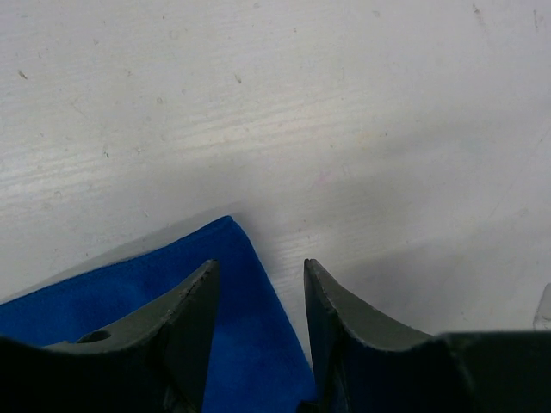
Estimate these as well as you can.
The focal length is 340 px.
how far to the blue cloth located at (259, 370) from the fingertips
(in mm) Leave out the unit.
92
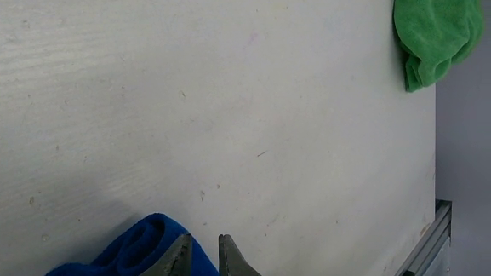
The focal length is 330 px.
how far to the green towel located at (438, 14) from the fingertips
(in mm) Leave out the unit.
403
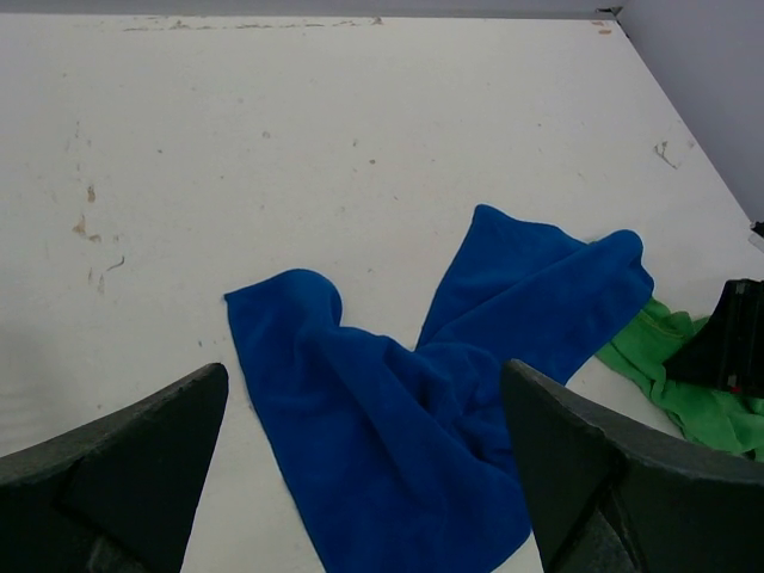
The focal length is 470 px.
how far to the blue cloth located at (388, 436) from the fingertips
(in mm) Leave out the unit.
216
